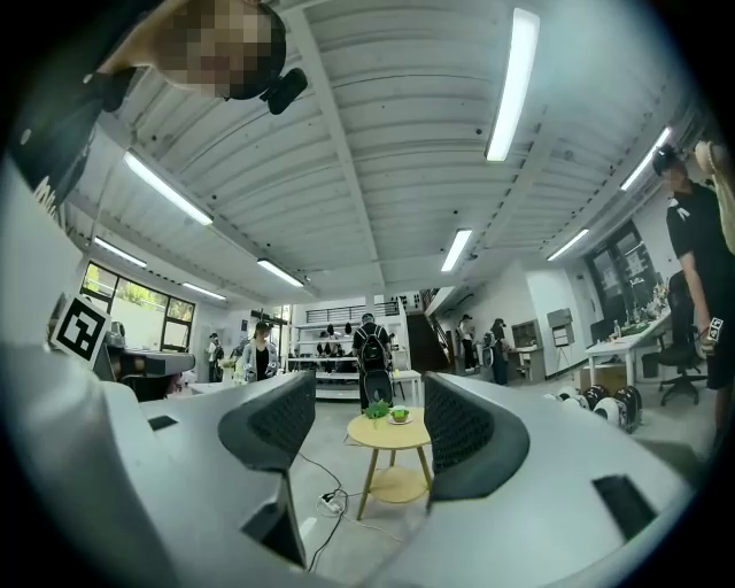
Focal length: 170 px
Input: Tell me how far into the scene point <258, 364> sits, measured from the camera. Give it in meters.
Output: 1.793
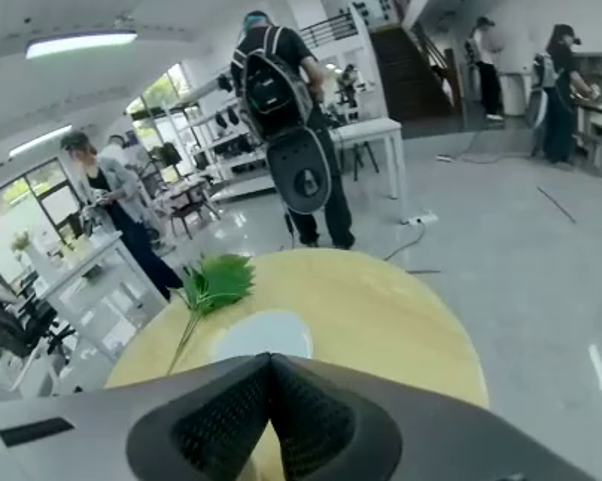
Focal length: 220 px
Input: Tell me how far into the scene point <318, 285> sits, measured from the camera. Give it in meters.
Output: 0.389
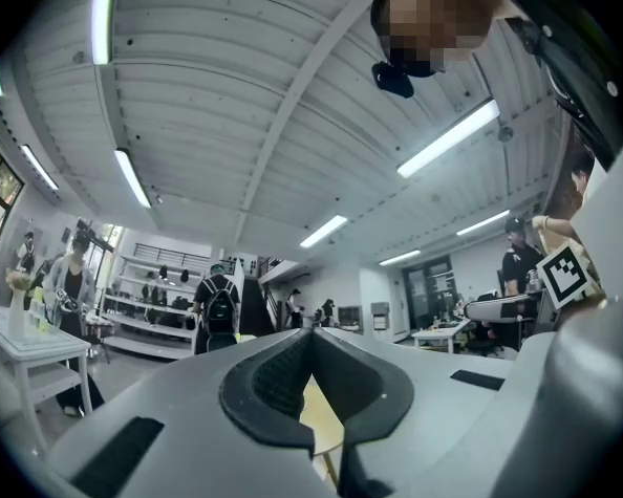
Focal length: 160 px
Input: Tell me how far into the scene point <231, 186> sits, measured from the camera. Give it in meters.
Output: 2.125
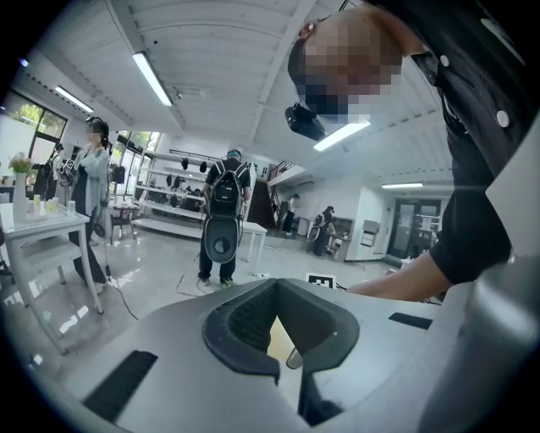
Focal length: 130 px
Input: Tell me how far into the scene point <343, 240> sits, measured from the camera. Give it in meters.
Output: 3.220
